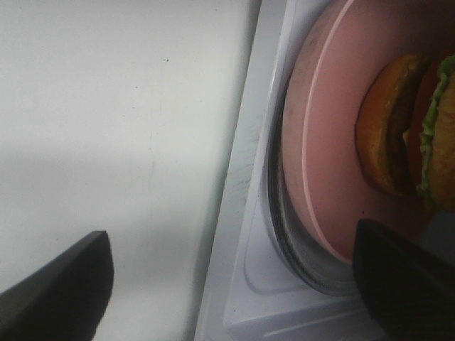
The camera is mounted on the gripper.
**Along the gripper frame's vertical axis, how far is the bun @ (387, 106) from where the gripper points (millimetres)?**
19 millimetres up.

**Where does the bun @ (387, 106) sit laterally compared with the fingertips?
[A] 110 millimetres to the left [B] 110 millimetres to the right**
B

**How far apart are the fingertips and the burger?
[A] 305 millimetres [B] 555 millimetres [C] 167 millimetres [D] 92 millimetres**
C

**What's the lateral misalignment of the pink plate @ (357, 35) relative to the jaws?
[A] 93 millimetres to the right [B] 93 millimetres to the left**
A

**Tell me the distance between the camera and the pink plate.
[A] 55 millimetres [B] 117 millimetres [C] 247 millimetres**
C

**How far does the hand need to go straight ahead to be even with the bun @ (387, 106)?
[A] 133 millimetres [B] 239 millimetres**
A

